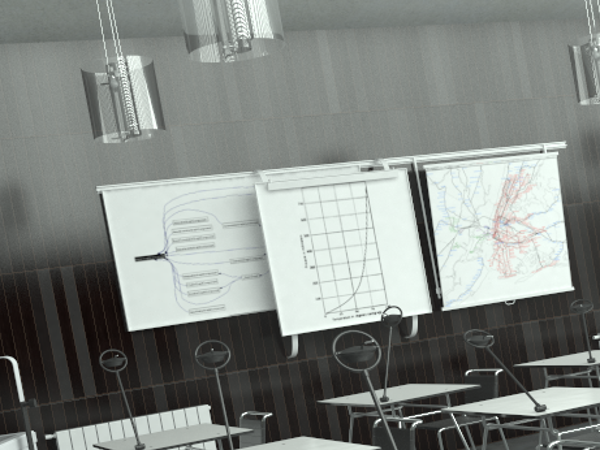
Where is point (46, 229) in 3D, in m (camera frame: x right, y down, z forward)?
(-1.67, 0.04, 7.73)

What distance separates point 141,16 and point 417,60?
2.22m

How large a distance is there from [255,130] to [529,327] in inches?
104

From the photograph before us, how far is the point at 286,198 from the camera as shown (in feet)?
26.7

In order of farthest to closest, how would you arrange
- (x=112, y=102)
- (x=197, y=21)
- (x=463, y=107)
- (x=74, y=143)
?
(x=463, y=107)
(x=74, y=143)
(x=112, y=102)
(x=197, y=21)

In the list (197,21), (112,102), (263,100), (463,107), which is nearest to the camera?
(197,21)

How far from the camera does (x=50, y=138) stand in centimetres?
783

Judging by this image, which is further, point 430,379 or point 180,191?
point 430,379

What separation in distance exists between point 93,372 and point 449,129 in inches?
131

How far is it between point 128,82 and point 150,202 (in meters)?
2.28

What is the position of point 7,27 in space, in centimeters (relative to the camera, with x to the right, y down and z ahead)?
(-188, -126, 767)

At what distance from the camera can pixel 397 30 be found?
8943 millimetres

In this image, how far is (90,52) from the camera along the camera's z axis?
8029mm

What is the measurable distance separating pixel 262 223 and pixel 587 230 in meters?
2.89

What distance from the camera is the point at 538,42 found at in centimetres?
940

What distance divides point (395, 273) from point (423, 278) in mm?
236

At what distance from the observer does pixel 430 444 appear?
28.1 feet

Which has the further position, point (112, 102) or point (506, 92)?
point (506, 92)

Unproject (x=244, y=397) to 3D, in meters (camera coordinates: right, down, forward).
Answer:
(-0.39, 1.21, 8.07)

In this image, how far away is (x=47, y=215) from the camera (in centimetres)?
774

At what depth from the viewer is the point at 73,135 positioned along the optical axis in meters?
7.89

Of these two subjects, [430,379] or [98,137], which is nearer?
[98,137]

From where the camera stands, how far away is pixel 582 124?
9438 millimetres
